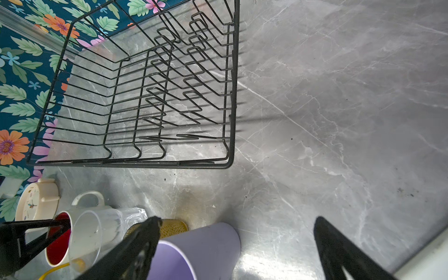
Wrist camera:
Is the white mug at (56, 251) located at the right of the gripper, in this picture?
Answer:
no
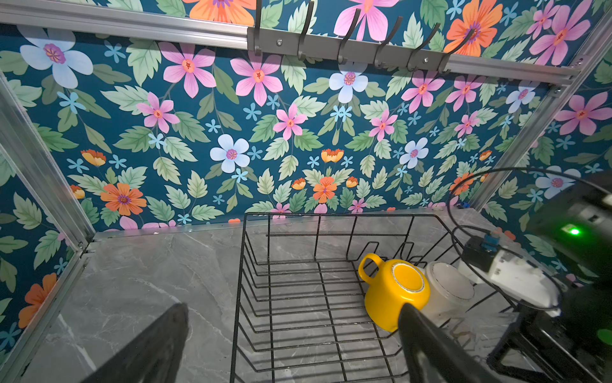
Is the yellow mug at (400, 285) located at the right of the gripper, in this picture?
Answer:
yes
